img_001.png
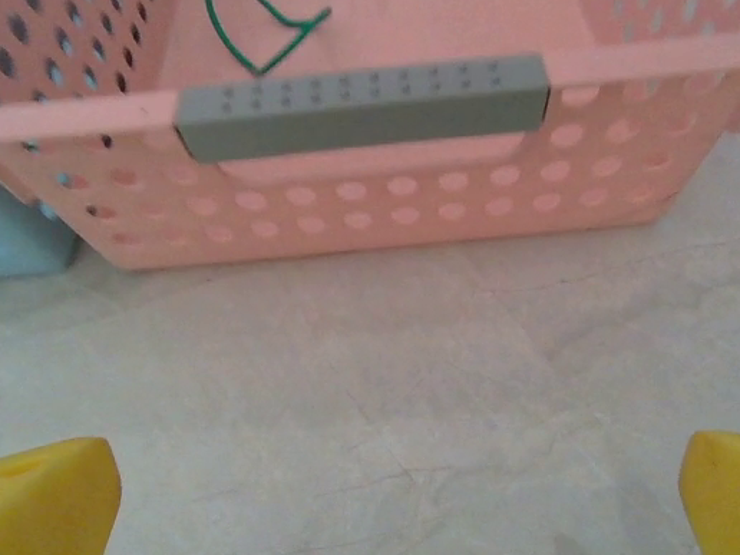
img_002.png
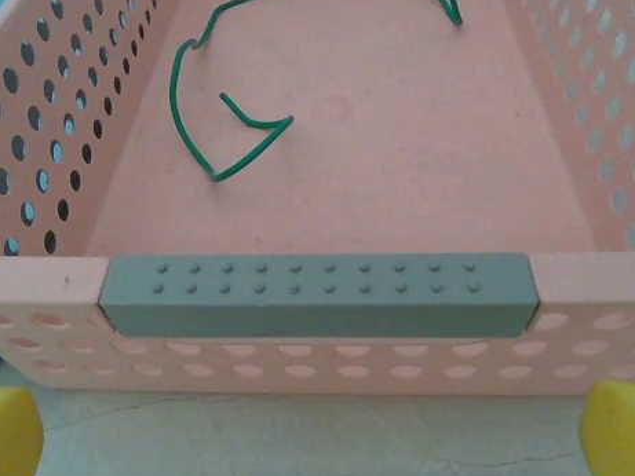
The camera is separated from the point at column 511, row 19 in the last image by 283 millimetres.
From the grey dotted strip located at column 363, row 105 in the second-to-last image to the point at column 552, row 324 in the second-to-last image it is 98 millimetres.
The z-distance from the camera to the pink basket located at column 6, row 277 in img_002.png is 103 millimetres.
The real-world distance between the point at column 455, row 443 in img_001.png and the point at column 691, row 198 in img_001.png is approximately 120 millimetres.
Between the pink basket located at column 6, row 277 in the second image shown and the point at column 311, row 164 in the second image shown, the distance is 146 millimetres.
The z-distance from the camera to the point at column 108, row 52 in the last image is 232 millimetres.
